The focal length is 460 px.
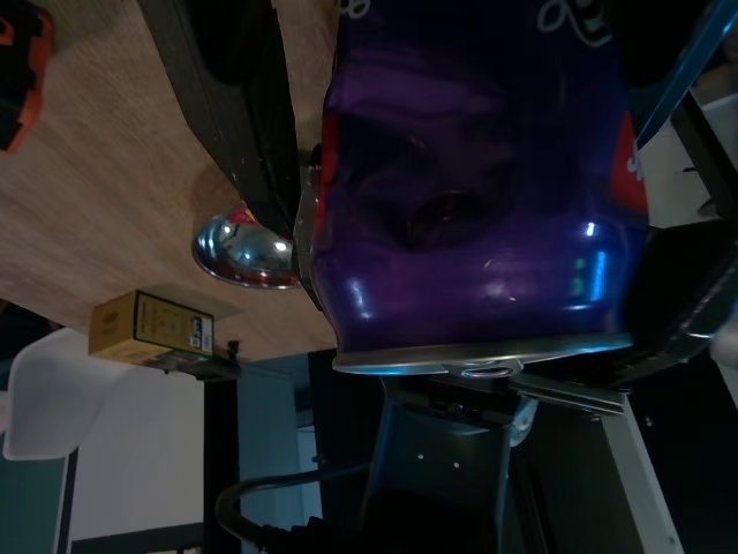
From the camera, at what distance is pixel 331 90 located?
0.073 m

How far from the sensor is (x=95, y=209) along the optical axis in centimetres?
40.8

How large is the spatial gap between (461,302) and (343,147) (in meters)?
0.030

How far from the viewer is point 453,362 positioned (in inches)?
2.50

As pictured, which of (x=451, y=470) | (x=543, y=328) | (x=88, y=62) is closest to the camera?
(x=543, y=328)

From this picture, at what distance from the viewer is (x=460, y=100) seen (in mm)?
63

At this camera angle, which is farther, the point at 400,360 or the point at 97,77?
the point at 97,77

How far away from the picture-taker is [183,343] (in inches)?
24.13

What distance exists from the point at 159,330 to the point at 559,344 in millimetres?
597

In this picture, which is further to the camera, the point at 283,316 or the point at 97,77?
the point at 283,316

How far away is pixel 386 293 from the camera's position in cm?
6.4

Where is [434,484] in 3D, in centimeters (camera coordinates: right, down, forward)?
(2.6, 8.3, 18.7)

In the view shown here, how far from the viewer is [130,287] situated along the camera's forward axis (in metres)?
0.550

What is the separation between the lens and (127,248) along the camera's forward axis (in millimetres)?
468

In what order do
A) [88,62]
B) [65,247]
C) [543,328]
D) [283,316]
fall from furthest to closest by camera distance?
[283,316]
[65,247]
[88,62]
[543,328]

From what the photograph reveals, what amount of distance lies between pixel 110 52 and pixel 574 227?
0.309m

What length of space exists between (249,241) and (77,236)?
164 millimetres

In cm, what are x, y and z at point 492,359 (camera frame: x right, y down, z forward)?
(1.7, 1.1, 6.2)

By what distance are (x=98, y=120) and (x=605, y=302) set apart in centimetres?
36.1

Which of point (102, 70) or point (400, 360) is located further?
point (102, 70)

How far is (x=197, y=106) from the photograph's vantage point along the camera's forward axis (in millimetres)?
66

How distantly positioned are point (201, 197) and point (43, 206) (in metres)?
0.137

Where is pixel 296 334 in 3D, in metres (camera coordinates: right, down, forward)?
(-0.124, 0.088, 0.772)
